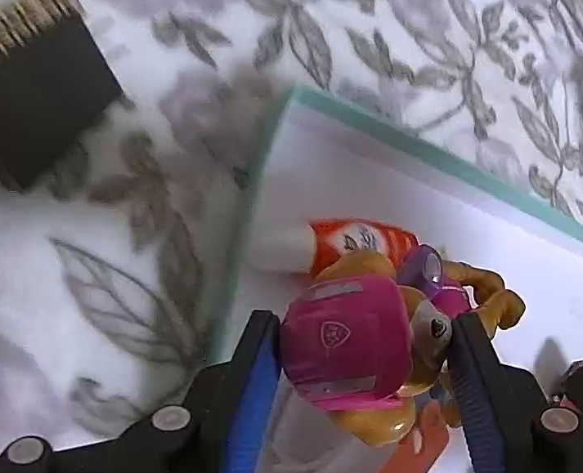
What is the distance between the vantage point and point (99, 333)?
0.170 metres

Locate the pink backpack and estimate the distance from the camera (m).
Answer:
[351,335], 0.100 m

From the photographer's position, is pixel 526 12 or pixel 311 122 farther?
pixel 526 12

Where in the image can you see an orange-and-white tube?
(343, 241)

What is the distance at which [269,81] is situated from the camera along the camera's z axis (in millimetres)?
223

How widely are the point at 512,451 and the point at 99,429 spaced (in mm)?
145

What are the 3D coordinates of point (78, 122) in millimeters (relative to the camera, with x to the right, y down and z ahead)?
(-73, -37, 157)

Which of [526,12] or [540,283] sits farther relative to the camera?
[526,12]

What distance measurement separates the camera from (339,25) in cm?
24.3

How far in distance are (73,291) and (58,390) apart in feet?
0.118

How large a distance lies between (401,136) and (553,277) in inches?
6.34

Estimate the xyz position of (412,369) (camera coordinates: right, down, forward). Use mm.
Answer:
(25, 29, 102)

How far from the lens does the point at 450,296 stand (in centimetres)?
13.0

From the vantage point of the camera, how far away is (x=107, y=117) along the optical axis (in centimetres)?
18.4

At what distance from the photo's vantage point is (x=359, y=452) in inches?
6.18

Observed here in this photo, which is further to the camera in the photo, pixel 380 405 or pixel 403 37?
pixel 403 37

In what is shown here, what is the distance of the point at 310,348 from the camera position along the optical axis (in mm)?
102

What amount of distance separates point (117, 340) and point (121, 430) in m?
0.034

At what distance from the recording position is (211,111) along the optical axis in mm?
206
